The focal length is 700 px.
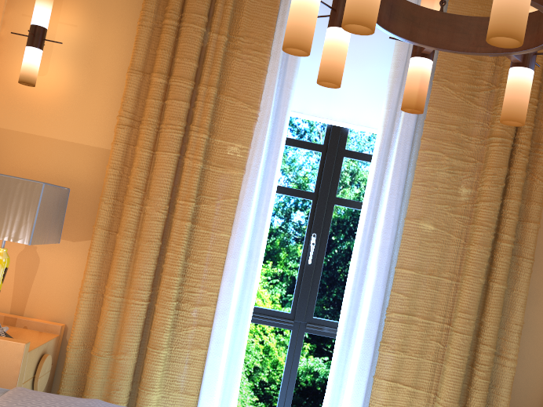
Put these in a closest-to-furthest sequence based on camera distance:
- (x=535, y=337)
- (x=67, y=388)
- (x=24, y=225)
(x=24, y=225), (x=67, y=388), (x=535, y=337)

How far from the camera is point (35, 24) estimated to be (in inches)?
148

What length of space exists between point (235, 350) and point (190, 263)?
21.8 inches

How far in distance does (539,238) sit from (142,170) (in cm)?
231

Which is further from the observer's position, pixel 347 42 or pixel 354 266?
pixel 354 266

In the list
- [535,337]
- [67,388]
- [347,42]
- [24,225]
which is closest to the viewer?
[347,42]

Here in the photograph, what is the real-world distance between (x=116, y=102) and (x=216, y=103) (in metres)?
0.59

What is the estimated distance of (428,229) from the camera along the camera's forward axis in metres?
3.86

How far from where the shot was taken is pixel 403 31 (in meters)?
2.39

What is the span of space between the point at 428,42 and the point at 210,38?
5.55 feet

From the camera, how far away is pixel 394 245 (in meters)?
3.94

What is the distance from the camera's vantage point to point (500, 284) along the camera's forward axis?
3779mm

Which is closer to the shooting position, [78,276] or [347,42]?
[347,42]

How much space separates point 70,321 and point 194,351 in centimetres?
73

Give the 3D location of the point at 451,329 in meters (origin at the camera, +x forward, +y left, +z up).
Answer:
(3.84, -1.00, -0.71)

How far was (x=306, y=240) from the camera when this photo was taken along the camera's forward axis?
4239 millimetres

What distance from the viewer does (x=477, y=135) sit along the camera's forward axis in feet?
12.8

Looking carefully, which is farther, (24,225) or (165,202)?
(165,202)

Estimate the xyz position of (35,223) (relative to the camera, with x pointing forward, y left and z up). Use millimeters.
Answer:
(3263, 1088, -91)

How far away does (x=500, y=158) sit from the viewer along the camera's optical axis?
3814mm

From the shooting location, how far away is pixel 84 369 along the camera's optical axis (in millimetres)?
3780

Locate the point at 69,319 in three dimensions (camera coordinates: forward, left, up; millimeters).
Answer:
(3932, 1126, -649)

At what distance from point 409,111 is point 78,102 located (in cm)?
211
